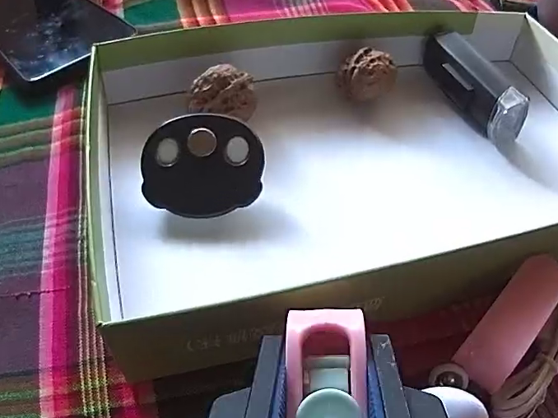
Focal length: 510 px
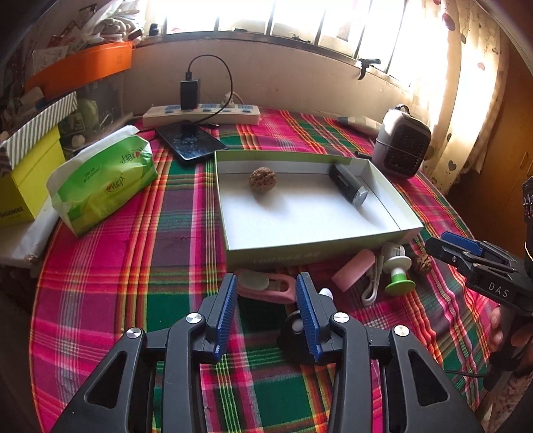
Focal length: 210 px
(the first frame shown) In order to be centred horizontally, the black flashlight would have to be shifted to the left.
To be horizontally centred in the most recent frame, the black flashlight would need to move left.
